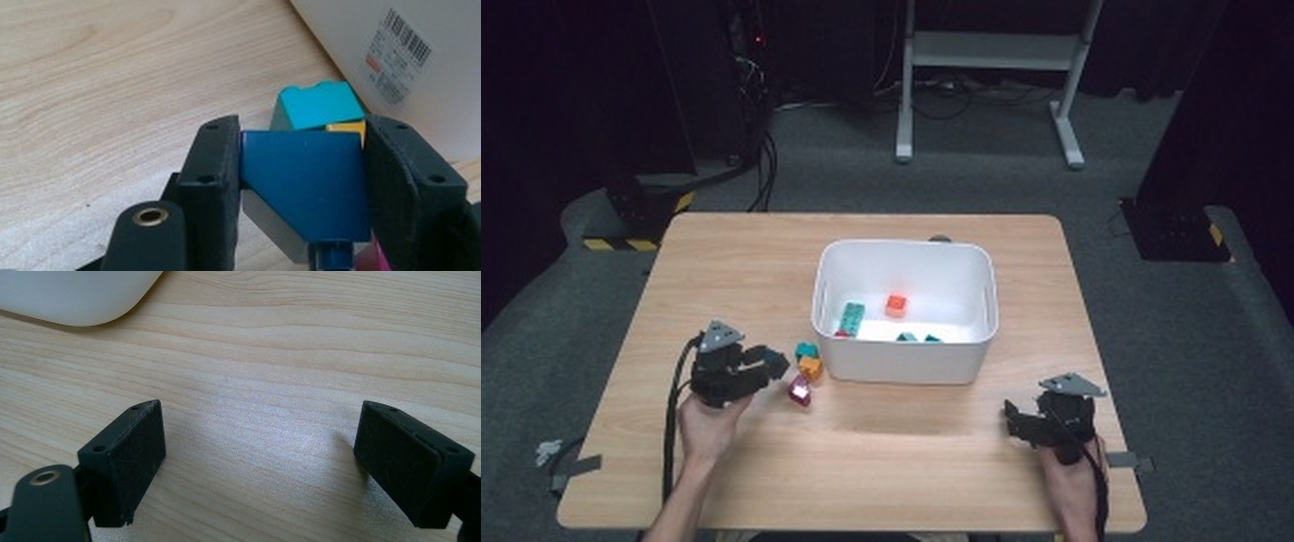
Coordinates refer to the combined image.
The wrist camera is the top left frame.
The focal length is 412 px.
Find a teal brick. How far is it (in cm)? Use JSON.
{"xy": [317, 103], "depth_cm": 16.7}
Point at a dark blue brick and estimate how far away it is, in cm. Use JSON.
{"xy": [305, 184], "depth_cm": 10.4}
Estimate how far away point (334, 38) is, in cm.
20.0
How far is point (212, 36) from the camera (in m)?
0.223
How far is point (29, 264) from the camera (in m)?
0.147
